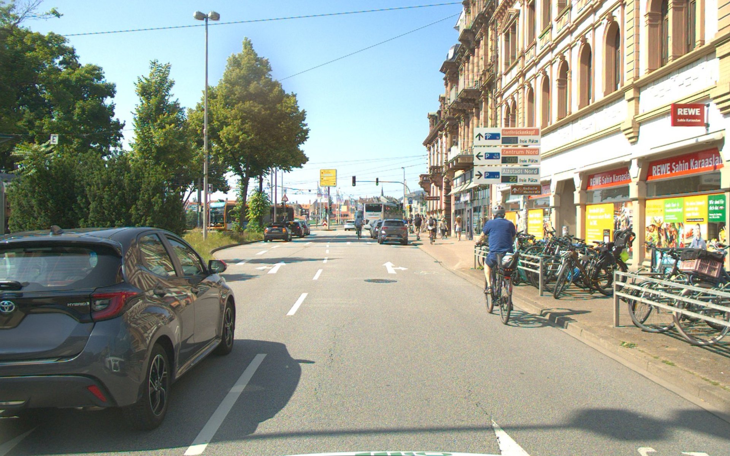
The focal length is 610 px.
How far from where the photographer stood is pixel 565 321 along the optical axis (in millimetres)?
9397

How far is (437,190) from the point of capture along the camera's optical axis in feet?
206

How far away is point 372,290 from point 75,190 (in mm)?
8697

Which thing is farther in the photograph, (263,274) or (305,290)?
(263,274)

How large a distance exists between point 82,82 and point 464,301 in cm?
4263

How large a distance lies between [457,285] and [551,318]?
4.85 m

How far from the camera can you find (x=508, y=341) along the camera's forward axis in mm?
7840

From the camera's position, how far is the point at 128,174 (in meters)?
15.9

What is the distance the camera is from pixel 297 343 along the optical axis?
7.44 meters

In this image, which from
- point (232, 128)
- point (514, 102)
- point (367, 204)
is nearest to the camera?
point (514, 102)

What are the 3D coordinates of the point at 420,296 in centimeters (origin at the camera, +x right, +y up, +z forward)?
(99, -138, 1222)

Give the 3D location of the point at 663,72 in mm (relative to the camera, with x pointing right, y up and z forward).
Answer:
(7772, 3833, 16298)

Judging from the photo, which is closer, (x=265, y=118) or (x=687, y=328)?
(x=687, y=328)

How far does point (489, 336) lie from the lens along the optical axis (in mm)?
8206

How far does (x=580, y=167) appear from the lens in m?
22.6

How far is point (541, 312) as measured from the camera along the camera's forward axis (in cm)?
1061

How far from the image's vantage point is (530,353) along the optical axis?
282 inches

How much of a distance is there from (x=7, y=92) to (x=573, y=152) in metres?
34.2

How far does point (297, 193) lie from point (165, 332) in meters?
64.7

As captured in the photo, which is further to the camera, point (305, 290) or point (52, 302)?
point (305, 290)

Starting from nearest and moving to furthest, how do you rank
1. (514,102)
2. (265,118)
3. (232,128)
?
(514,102) → (232,128) → (265,118)

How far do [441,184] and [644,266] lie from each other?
51.4 meters

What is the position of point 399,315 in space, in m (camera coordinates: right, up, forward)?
(0.44, -1.38, 9.75)
